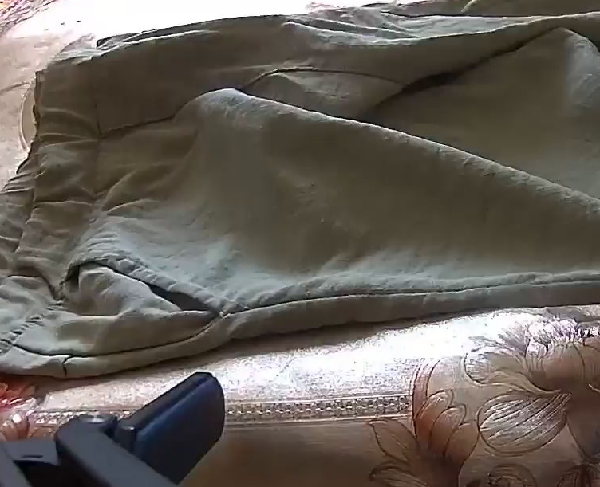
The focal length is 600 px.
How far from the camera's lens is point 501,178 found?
217mm

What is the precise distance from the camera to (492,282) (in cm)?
18.7

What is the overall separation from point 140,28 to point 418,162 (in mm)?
393

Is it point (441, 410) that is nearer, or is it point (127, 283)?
point (441, 410)

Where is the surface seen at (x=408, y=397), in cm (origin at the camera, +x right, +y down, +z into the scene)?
(2.9, 4.2, 15.7)

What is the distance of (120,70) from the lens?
0.343m

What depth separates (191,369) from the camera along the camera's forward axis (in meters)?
0.191

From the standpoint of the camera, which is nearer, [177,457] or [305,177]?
[177,457]

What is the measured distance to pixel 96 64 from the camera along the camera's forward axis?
347mm

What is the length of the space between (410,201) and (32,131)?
326 millimetres

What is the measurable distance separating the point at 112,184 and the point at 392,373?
0.698 feet

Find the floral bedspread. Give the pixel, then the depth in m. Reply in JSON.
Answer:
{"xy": [534, 406], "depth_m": 0.147}

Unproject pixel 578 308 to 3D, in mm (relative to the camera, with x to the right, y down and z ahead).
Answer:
(86, 21, 171)

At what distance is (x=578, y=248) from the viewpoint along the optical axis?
7.63 inches

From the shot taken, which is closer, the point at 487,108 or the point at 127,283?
the point at 127,283

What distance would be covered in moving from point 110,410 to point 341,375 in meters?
0.081

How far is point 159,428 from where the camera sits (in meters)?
0.114

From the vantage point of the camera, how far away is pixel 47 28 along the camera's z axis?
1.913 feet
